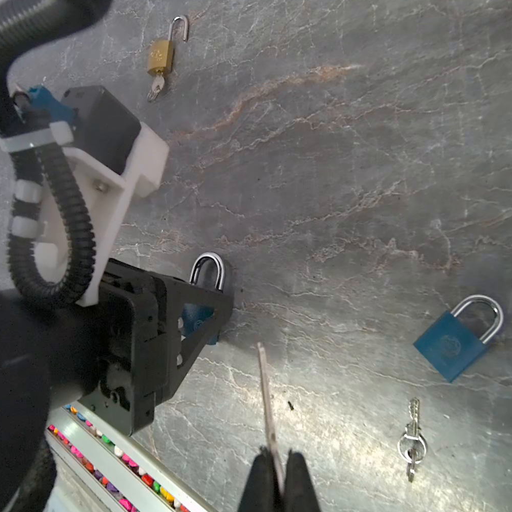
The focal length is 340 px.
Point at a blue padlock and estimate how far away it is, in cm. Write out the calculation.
Location: (448, 344)
Opposite edges: (431, 364), (496, 301)
Apparent size = sqrt((496 - 431)**2 + (364 - 301)**2) = 91 px
Real size ~ 4.3 cm
Distance = focal length * real size / apparent size = 340 * 4.3 / 91 = 16.1 cm
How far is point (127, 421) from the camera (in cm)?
16.2
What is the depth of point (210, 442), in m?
0.25
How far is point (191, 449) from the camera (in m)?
0.26
